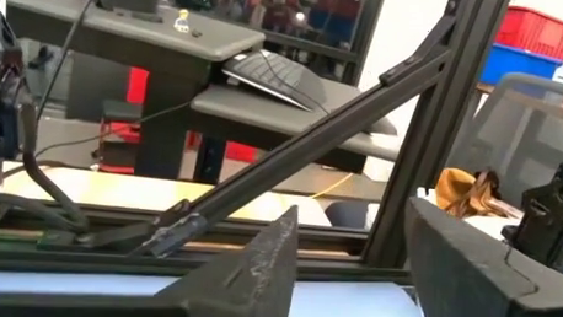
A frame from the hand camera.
**Question:** What is the distance between the camera and the surface at (135, 200)?
**Answer:** approximately 0.402 m

**Question:** Which lies at a shorter distance from the camera: the surface at (518, 140) or the surface at (210, 235)?
**Answer:** the surface at (210, 235)

**Question:** What distance is the surface at (16, 267) from the camera at?
**Answer:** approximately 0.285 m

**Question:** Estimate the camera's range to the surface at (409, 176).
**Answer:** approximately 0.366 m

